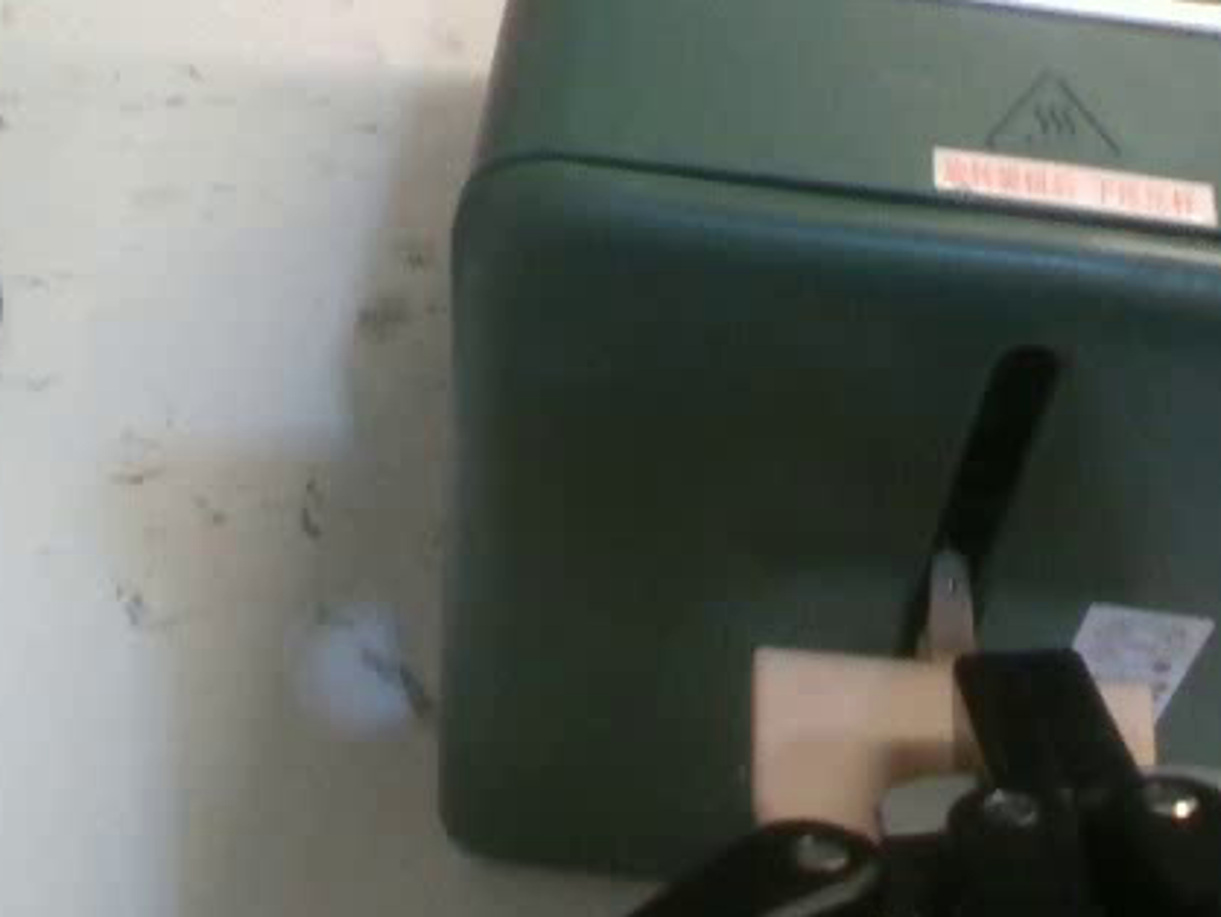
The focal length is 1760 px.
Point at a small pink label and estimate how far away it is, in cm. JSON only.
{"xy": [959, 170], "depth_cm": 18.7}
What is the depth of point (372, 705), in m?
0.32
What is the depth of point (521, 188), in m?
0.18
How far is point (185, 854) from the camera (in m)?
0.29
